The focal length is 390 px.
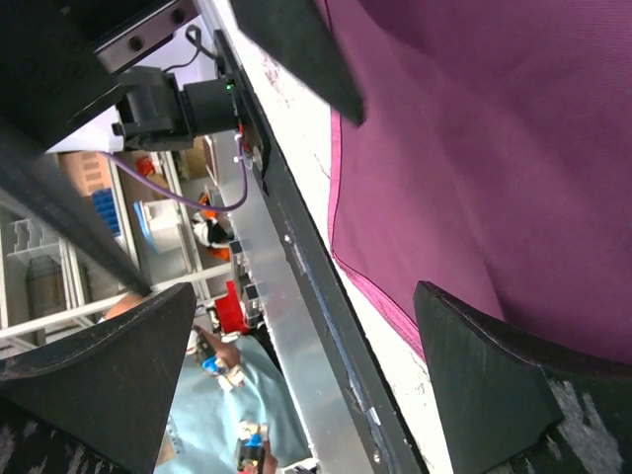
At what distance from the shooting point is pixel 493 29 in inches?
4.76

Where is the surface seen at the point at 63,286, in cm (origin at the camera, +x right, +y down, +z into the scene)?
(-139.4, 26.1, 209.7)

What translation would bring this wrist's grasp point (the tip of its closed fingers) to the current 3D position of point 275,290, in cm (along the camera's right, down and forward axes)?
(-6.6, 6.5, 48.9)

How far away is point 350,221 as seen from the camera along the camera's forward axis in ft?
0.853

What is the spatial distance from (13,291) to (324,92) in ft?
7.962

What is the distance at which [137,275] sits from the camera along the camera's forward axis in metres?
0.111

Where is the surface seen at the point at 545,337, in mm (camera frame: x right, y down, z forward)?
(80, 35, 136)

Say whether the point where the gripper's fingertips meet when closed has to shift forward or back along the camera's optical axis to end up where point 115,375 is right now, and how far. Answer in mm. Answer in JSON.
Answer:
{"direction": "back", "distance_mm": 57}

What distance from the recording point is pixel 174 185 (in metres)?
2.353

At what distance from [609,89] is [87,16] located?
0.559 ft

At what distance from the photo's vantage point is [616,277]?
10.7 cm

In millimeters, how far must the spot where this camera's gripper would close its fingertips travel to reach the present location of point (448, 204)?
73

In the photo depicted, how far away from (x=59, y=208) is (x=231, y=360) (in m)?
1.015

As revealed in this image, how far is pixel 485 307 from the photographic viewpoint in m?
0.162

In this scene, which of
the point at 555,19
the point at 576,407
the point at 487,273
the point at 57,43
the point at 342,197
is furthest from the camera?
the point at 342,197

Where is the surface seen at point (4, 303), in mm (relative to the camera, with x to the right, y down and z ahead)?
(-1539, 316, 1876)

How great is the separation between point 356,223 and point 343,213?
0.60 inches

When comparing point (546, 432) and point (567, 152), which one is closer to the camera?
point (546, 432)

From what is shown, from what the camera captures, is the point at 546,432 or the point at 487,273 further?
the point at 487,273

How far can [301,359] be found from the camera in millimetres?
591

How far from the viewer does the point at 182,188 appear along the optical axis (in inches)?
100.25

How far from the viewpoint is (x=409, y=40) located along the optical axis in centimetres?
15.9

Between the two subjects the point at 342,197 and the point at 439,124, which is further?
the point at 342,197

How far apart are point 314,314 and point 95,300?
6.936 ft

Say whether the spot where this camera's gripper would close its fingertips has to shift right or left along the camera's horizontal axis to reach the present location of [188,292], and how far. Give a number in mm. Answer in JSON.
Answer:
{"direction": "left", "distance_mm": 42}

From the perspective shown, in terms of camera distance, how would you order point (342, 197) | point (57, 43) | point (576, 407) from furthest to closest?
point (342, 197) > point (57, 43) > point (576, 407)

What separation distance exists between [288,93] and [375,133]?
5.71 inches
